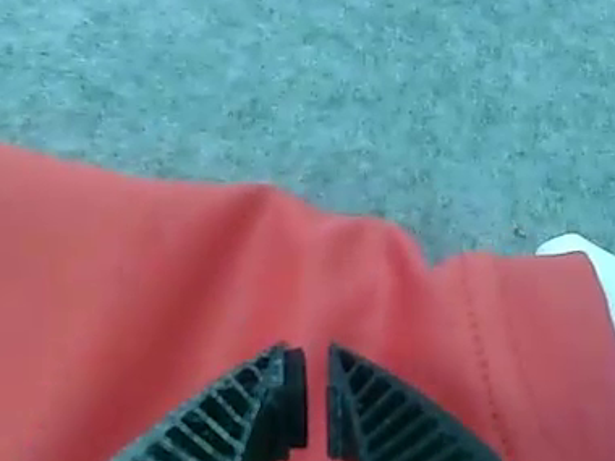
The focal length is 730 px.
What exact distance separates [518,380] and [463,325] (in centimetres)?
1.5

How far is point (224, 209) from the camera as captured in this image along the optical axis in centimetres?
16.8

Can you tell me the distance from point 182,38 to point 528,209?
0.10 meters

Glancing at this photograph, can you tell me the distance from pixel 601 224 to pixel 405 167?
5.7 centimetres

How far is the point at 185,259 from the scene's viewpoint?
0.535 feet

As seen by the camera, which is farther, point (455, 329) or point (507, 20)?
point (507, 20)

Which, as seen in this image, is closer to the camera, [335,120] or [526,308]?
[526,308]

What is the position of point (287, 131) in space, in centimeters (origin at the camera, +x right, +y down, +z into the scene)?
(-0.5, -2.6, 19.8)

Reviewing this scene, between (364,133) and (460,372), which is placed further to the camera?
(364,133)

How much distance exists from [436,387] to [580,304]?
0.03 meters

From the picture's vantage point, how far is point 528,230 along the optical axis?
0.642 ft

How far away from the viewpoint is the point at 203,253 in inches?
6.46

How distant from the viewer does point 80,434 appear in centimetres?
15.0

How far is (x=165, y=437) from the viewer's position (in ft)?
0.35

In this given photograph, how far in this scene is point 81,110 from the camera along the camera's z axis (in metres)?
0.19

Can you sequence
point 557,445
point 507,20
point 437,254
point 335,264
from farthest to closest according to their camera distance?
1. point 507,20
2. point 437,254
3. point 335,264
4. point 557,445

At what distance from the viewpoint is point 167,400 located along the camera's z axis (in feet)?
0.51

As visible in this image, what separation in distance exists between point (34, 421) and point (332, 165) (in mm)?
95

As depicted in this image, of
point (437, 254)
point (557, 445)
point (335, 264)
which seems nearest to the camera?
point (557, 445)

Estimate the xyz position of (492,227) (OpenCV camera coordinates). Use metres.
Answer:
(0.050, -0.001, 0.195)

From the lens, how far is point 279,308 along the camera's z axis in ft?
0.52

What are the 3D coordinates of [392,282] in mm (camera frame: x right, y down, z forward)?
(18, 11, 153)

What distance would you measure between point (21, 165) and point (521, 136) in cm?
13.1
